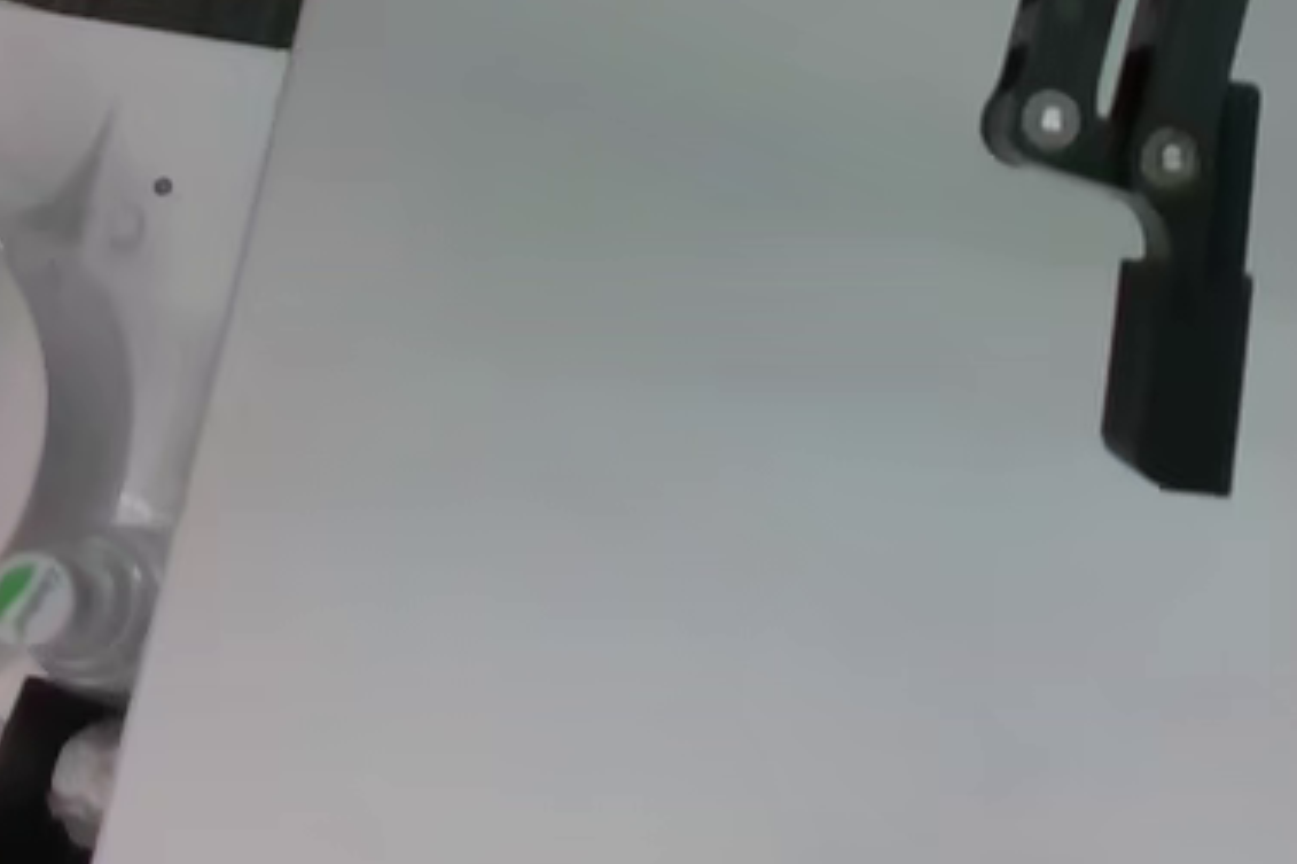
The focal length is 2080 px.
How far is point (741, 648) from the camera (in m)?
0.38
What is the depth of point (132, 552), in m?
0.76
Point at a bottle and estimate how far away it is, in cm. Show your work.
Location: (70, 604)
Opposite edges: (47, 677), (84, 538)
Size in pixels = √((84 - 47)² + (677 - 538)²) = 144 px
Actual size ≈ 5.0 cm
Distance = focal length · actual size / size in pixels = 2080 · 5.0 / 144 = 72.2 cm
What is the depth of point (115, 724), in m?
0.78
